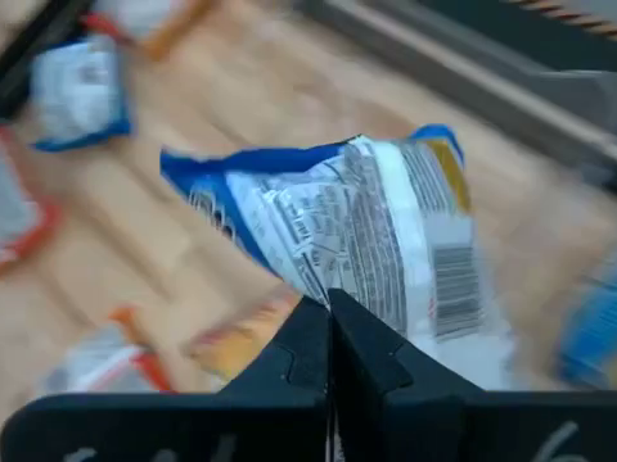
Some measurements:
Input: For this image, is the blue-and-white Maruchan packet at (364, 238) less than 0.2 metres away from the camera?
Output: Yes
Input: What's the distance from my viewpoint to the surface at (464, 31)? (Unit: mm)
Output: Maybe 406 millimetres.
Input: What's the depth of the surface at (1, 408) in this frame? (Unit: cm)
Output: The depth is 40.9 centimetres.
